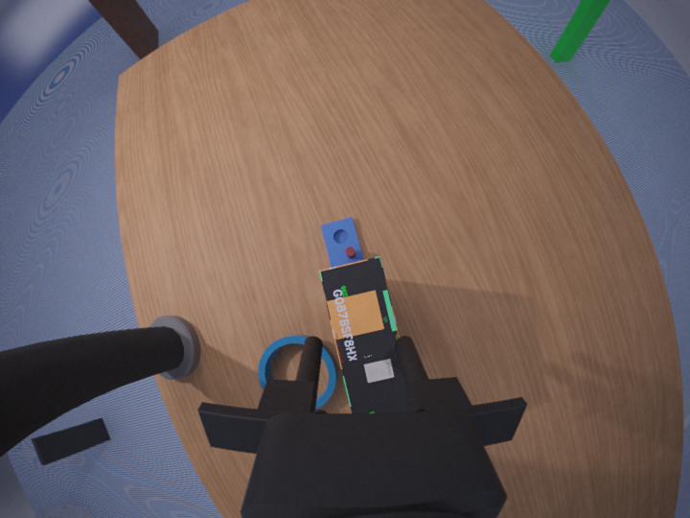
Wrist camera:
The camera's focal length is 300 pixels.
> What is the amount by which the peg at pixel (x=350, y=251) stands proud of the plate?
0.8 inches
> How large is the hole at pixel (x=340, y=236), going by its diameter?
0.7 inches
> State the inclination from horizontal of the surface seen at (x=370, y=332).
0 degrees
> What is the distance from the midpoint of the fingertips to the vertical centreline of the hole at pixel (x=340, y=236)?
4.3 inches
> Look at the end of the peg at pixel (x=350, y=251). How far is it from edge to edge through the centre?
0.4 inches
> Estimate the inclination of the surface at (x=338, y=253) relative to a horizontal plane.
0 degrees
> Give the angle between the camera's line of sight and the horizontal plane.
79 degrees
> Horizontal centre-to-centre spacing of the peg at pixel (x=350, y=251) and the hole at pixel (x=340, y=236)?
1.0 inches
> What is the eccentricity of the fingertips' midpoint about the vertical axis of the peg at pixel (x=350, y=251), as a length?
3.4 inches
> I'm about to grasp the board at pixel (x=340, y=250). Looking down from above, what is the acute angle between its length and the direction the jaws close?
75 degrees
